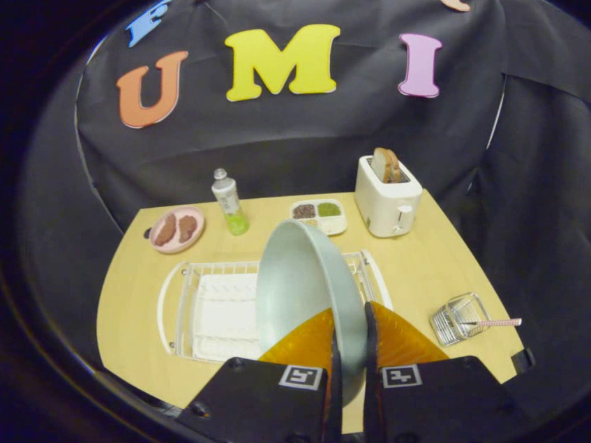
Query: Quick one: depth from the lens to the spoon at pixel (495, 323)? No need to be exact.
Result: 22 centimeters
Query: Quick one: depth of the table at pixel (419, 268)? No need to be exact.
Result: 48 centimeters
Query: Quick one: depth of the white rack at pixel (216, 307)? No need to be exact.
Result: 46 centimeters
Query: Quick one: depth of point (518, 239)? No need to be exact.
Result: 53 centimeters
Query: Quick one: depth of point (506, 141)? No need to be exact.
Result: 53 centimeters
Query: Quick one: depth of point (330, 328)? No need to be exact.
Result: 11 centimeters
